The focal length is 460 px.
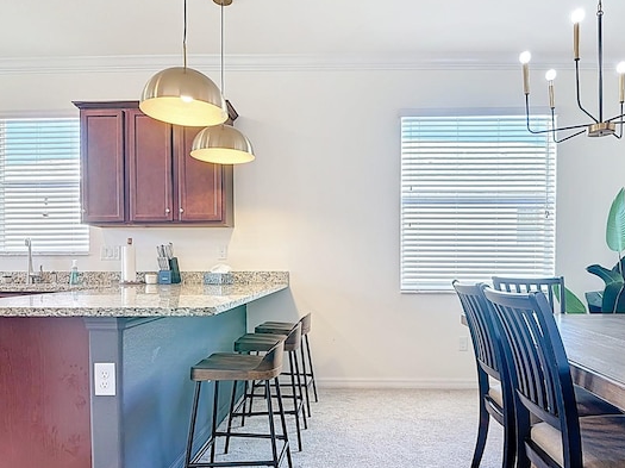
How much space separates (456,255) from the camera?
3896 mm

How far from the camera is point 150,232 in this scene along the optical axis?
4.06m

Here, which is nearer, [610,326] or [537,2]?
[610,326]

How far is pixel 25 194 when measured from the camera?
419 cm

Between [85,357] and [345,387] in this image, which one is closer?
[85,357]

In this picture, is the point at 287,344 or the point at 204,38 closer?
the point at 287,344

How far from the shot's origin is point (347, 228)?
3948 millimetres

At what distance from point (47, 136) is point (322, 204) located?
2.50 meters

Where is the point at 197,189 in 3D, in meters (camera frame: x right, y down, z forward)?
(-0.91, -0.35, 3.71)

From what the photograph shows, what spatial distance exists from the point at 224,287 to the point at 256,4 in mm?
1982

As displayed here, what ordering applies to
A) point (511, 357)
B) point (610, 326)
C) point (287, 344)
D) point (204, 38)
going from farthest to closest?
point (204, 38) → point (287, 344) → point (610, 326) → point (511, 357)

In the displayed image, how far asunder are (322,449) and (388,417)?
72 centimetres

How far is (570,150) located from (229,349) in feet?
10.7

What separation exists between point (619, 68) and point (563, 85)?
1858mm

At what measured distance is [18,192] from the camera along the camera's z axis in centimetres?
419

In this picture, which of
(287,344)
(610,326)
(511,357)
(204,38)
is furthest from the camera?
(204,38)

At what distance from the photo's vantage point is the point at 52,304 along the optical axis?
1.93m

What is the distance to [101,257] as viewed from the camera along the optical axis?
410 centimetres

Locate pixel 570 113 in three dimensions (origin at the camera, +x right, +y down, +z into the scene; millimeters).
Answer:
(2195, -1020, 3820)

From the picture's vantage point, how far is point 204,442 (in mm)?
2722

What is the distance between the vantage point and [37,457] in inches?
73.0

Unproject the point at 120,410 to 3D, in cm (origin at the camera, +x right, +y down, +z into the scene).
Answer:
(-75, 69, 181)

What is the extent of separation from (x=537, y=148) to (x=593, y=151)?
47 centimetres
